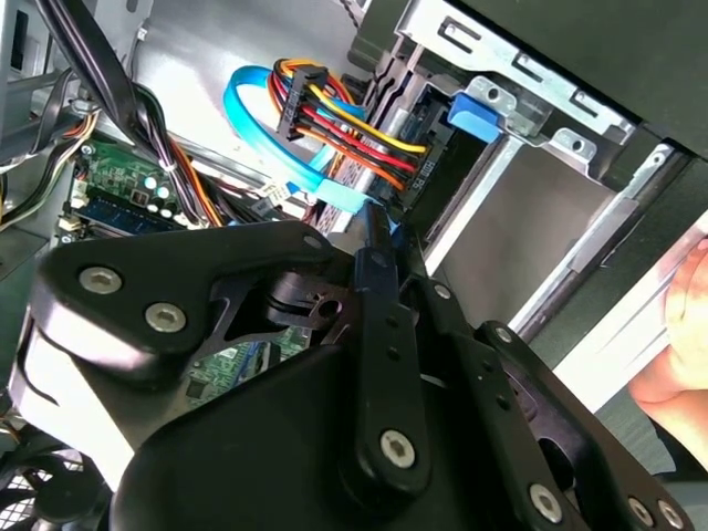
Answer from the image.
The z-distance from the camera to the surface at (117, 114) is 19 centimeters.
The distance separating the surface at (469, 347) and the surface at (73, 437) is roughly 8 centimeters.
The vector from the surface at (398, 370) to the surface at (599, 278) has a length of 11 centimeters.
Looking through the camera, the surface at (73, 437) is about 7 centimeters away.
